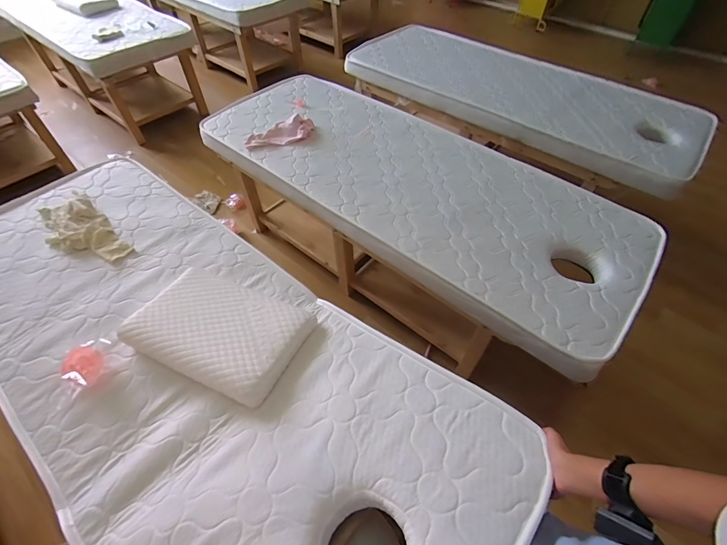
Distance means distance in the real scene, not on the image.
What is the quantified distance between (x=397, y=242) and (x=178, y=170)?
2.052 metres

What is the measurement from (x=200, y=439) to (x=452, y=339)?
1.037 meters

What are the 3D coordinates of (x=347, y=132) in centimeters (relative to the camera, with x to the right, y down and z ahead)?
(-7.1, -63.8, 163.3)

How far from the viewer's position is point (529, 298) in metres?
1.095

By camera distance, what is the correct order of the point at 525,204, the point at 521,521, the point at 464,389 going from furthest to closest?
the point at 525,204 > the point at 464,389 > the point at 521,521

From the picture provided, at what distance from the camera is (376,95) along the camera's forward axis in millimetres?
2268

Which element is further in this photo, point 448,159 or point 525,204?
point 448,159

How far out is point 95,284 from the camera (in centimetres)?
109.1

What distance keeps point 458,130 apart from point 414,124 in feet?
1.350

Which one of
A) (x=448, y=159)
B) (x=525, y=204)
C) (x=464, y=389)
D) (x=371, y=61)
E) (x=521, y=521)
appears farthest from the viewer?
(x=371, y=61)

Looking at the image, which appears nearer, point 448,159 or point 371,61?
point 448,159

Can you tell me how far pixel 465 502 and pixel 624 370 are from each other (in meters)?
1.540

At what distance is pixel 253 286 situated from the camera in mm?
1099

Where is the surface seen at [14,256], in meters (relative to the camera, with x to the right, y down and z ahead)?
(-1.117, -0.053, 1.173)

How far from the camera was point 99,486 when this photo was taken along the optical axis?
76.3cm

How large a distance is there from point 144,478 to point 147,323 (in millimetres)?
353

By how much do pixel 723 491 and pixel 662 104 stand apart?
2493 mm

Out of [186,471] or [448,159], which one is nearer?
[186,471]

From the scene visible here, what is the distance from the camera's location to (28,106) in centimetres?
206.8

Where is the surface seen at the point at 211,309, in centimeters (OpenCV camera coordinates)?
(-40.3, 9.8, 96.6)

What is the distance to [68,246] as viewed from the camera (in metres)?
1.163

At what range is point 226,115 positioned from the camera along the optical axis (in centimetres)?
173.4

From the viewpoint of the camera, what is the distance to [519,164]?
4.901ft
